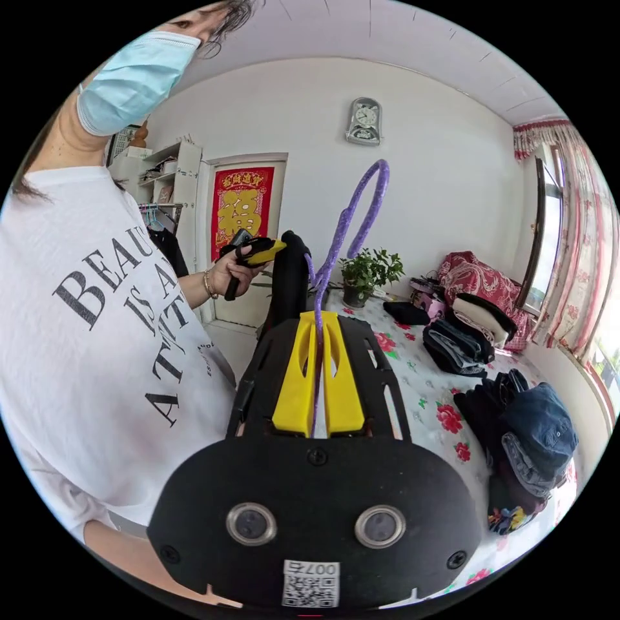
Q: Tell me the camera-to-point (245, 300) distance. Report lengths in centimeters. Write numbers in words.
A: Two hundred twenty-three centimetres.
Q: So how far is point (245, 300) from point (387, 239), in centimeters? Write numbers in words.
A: One hundred seventy-nine centimetres.
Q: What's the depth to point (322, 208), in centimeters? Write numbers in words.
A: One hundred fifty-two centimetres.
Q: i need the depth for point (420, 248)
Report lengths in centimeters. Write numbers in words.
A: One hundred forty-seven centimetres.
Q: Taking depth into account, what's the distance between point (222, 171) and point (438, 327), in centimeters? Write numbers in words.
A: Two hundred fifty-two centimetres.
